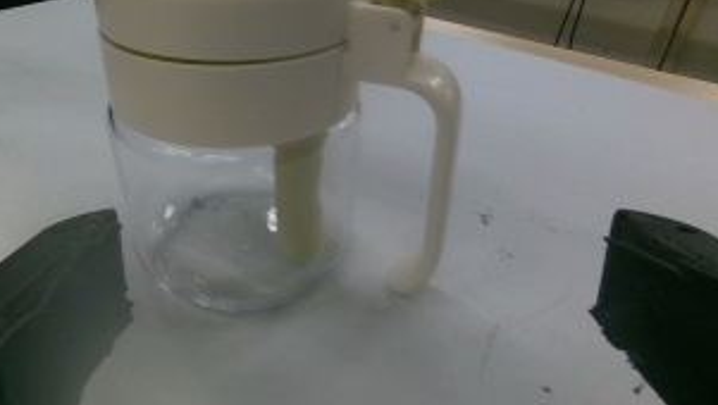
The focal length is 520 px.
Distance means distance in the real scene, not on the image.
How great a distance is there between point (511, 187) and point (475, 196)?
0.02m

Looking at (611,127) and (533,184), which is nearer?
(533,184)

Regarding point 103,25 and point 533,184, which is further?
point 533,184

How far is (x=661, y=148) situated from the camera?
0.31 meters

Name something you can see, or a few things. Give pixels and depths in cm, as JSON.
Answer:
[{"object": "cream lid", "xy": [227, 22], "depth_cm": 12.2}, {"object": "cream handle", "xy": [435, 170], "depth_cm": 16.5}, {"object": "jar", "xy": [227, 113], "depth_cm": 13.4}]

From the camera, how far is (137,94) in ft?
0.44

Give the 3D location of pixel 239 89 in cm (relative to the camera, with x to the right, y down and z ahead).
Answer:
(-3.1, -2.9, 13.1)

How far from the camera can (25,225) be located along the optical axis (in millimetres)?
209

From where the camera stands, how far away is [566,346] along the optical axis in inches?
7.24

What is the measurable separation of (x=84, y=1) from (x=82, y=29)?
3.37 inches

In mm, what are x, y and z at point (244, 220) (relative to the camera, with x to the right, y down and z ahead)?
(-37, 6, 165)

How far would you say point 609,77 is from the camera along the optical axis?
39.4 cm

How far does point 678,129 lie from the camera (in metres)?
0.33

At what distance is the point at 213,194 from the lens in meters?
0.16

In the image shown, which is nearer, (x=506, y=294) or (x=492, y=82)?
(x=506, y=294)

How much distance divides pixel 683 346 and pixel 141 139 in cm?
13.4

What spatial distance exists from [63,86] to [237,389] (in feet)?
0.84

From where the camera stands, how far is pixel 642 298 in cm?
8.5
